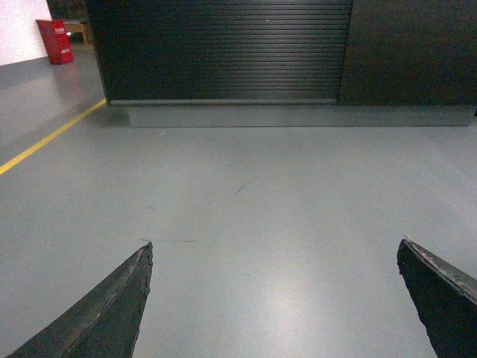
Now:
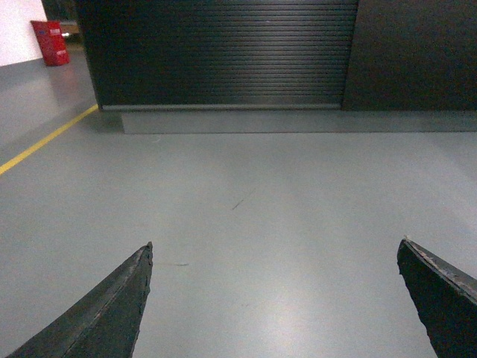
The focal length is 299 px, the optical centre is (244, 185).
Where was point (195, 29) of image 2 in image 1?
[198, 28]
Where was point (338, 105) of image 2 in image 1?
[334, 100]
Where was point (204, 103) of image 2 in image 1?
[206, 98]
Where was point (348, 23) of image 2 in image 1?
[343, 22]
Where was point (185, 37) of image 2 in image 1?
[188, 35]
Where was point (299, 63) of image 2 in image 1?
[297, 59]
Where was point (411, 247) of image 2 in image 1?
on the gripper
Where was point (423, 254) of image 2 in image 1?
on the gripper
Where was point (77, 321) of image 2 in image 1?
on the gripper
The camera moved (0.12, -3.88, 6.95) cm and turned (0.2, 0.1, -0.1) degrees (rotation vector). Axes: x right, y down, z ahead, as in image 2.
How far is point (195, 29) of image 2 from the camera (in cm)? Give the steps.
Match in image 1: (198, 28)
Lens distortion: small
With the camera's turn undone = (198, 28) rotated by (-0.2, -0.1, 0.1) degrees = (198, 29)
Parallax in x = 198 − 195 = 3 px, too small to triangulate
Estimated depth ≈ 140.7 cm
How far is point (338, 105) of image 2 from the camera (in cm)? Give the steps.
Match in image 1: (334, 100)
Lens distortion: small
With the camera's turn undone = (334, 100) rotated by (-0.2, -0.1, 0.1) degrees = (333, 101)
Parallax in x = 333 − 338 = -5 px, too small to triangulate
Estimated depth ≈ 157.0 cm
